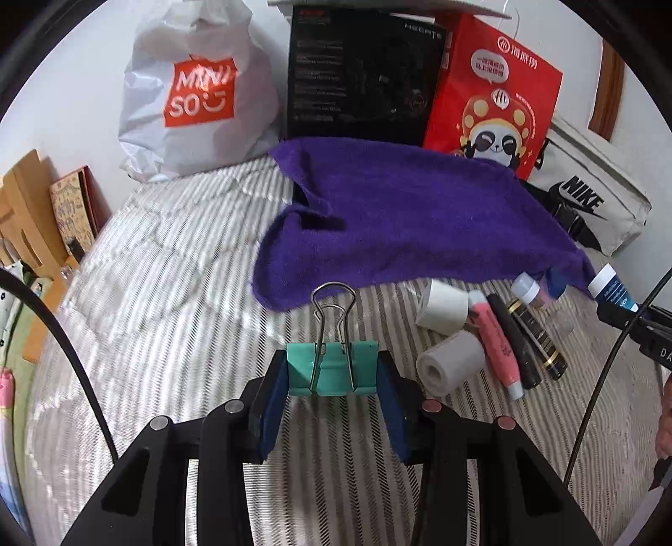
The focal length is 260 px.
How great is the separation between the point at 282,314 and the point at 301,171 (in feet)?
0.452

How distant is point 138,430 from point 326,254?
16.2 cm

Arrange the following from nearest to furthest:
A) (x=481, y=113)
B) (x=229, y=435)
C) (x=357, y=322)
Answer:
(x=229, y=435), (x=357, y=322), (x=481, y=113)

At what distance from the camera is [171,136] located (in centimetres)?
22.2

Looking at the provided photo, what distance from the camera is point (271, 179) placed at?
0.281 metres

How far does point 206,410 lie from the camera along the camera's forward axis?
0.119m

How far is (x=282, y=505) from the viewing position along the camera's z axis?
0.092 meters

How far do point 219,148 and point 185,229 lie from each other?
0.424 feet

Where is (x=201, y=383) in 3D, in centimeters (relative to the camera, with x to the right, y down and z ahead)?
(-7.5, 5.3, 12.9)

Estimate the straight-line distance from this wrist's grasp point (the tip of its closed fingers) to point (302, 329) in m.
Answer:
0.034

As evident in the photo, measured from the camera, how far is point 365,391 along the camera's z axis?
11.0 cm

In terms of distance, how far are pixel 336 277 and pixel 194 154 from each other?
0.253 m

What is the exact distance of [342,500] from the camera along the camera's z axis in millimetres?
96

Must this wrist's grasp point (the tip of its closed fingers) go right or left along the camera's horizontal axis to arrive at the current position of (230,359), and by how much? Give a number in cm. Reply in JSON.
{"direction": "left", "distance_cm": 5.9}

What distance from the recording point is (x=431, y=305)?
15.0cm

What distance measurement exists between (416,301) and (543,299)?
0.412 ft

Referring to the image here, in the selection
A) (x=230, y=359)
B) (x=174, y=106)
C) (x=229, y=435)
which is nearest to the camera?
(x=229, y=435)

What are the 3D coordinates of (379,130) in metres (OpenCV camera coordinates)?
(0.071, -0.234, 0.319)

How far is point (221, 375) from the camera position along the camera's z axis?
13.4cm

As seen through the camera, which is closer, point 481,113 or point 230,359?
point 230,359

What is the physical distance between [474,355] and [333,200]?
0.190 metres

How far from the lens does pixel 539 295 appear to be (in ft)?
0.572

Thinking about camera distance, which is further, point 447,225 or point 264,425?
point 447,225

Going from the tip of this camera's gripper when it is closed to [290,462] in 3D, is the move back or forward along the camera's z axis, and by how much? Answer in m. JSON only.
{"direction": "back", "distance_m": 0.023}

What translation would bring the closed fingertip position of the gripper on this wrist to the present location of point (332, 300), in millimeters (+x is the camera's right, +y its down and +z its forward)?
(1, -28, 43)

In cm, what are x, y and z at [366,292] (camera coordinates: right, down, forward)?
(2.5, 0.1, 18.0)

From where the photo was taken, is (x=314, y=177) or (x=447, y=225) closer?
(x=447, y=225)
